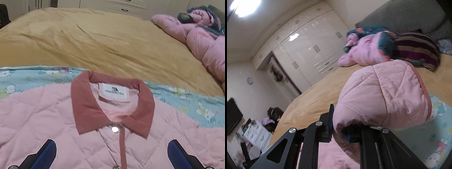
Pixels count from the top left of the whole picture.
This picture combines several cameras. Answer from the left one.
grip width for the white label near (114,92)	3.0 inches.
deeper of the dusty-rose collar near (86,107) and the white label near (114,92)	The white label.
